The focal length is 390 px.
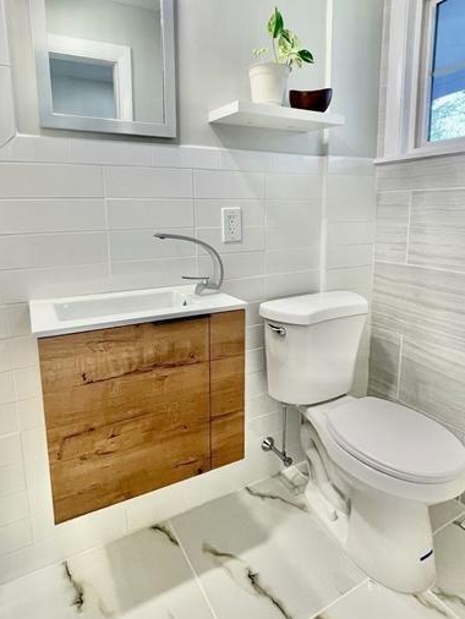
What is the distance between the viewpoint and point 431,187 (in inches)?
58.2

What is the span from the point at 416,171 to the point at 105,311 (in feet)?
4.23

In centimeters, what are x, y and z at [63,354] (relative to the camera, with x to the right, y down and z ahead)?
(-37, 9, 87)

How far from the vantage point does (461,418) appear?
1.53 metres

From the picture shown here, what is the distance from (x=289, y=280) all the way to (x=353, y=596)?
1.03 meters

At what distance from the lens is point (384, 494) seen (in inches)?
45.9

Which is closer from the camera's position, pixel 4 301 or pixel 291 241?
pixel 4 301

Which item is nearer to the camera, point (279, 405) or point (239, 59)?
point (239, 59)

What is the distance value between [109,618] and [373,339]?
1.39 m

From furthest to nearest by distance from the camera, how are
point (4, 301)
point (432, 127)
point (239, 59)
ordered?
1. point (432, 127)
2. point (239, 59)
3. point (4, 301)

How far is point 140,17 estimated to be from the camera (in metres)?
1.11

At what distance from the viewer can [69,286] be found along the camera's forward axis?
117 centimetres

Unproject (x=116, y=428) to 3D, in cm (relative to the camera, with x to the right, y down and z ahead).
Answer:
(-28, 28, 97)

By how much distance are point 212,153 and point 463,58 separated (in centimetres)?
102

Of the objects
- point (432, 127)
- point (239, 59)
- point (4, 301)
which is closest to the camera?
point (4, 301)

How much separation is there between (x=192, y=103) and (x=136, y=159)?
0.92 ft

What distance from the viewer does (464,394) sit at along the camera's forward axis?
1504mm

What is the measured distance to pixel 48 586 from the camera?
1.28 m

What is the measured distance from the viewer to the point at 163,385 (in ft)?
3.31

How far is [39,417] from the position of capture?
123 centimetres

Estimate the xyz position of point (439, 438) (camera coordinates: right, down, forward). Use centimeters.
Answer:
(64, 39, 125)

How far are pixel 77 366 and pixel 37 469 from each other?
1.92ft
